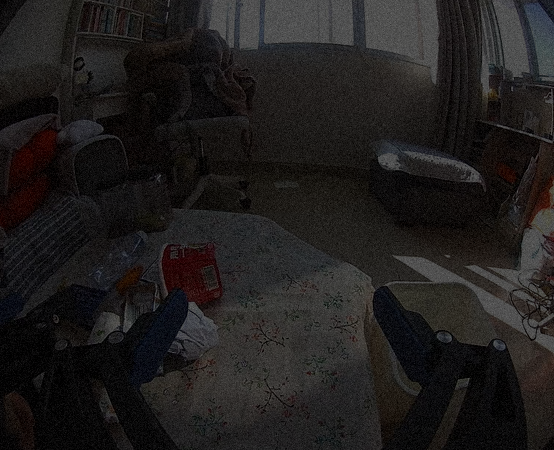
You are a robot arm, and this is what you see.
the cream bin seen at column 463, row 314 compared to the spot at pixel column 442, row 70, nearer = The cream bin seen at column 463, row 314
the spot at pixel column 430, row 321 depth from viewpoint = 38.1 centimetres
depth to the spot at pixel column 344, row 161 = 175.5 centimetres
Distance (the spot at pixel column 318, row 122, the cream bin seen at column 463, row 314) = 166.2 centimetres
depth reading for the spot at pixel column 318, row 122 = 165.0 centimetres
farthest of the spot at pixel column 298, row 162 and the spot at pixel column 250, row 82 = The spot at pixel column 298, row 162
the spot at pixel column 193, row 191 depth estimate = 120.7 centimetres
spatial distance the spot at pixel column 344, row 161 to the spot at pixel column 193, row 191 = 120.0 centimetres
